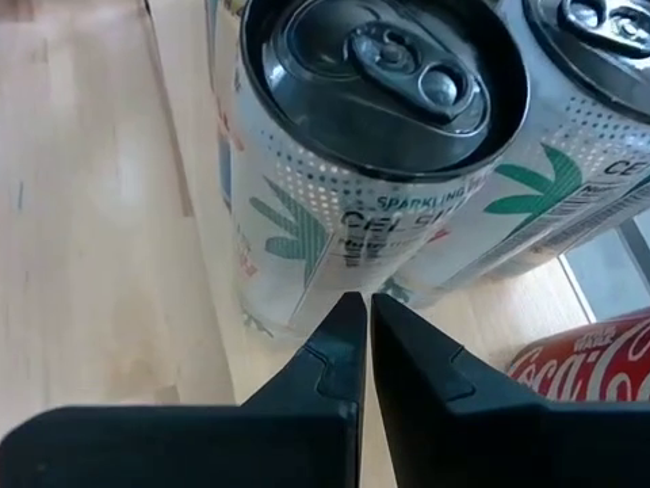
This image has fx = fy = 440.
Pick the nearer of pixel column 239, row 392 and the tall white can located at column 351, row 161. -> The tall white can located at column 351, row 161.
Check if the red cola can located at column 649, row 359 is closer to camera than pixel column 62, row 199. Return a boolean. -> True
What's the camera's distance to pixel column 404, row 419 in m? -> 0.077 meters.
